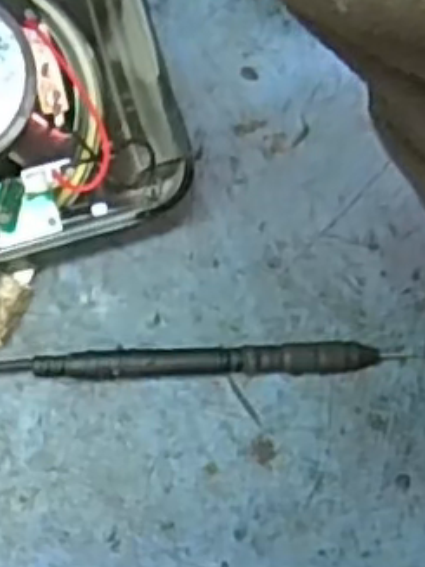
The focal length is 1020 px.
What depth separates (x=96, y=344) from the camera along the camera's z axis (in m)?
0.297

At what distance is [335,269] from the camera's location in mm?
313

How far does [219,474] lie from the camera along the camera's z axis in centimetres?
29.9

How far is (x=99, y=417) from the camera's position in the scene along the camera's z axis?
0.295m

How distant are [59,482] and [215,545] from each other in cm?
4.9

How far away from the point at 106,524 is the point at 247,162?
0.115 metres

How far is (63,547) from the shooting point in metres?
0.288

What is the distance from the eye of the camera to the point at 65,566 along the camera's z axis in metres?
0.287

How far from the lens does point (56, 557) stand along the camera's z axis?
28.7 cm

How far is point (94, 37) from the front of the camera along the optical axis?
299mm

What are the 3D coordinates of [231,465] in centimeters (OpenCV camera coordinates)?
(0.5, 5.3, 30.0)

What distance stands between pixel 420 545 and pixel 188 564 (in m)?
0.070

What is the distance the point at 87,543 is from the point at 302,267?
10.3 cm

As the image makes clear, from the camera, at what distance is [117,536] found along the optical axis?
0.955 ft

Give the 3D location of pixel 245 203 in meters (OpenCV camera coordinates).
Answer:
(0.010, -0.024, 0.310)

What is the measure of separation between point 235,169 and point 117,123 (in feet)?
0.127

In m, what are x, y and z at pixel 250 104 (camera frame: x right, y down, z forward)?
(0.011, -0.054, 0.313)

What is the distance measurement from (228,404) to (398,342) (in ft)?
0.184
